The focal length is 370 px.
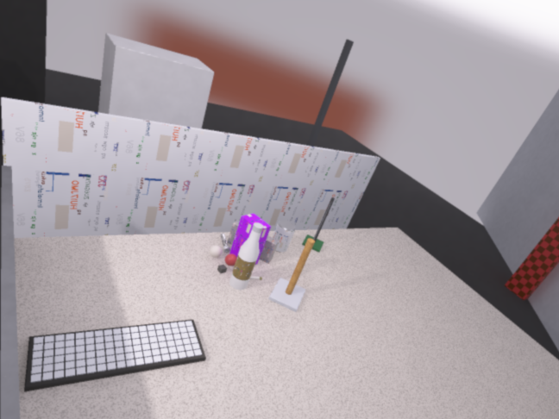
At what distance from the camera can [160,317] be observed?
0.98 meters

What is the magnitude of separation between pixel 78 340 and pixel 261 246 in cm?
61.4

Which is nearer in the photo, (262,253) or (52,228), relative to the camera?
(262,253)

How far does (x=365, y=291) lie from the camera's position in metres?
1.39

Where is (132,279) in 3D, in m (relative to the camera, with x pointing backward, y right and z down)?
(-1.067, -0.421, 0.204)

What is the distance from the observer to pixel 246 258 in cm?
111.5

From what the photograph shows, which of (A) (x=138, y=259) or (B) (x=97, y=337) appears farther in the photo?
(A) (x=138, y=259)

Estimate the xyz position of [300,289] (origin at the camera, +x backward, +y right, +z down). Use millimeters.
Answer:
(-1249, 74, 277)

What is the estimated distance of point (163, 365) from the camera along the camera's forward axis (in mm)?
843

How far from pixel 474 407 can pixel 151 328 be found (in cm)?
95.7

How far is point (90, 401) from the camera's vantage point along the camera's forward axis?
73.7cm

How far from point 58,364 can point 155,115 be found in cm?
198.9

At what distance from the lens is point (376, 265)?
160.2 centimetres

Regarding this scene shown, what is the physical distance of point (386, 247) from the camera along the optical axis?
5.899ft

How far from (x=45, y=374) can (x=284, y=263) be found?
81.4 cm

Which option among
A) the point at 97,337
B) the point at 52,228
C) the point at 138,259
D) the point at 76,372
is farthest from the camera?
the point at 52,228

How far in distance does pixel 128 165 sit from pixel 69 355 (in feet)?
2.79

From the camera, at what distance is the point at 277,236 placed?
1.41 metres

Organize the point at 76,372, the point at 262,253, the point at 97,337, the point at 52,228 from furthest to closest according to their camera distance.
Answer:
the point at 52,228 > the point at 262,253 > the point at 97,337 > the point at 76,372

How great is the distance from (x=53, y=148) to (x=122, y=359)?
854mm

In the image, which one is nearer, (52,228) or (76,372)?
(76,372)

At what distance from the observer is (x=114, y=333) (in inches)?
34.37

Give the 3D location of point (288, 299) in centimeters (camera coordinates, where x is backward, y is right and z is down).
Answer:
(-118.1, 3.0, 29.6)
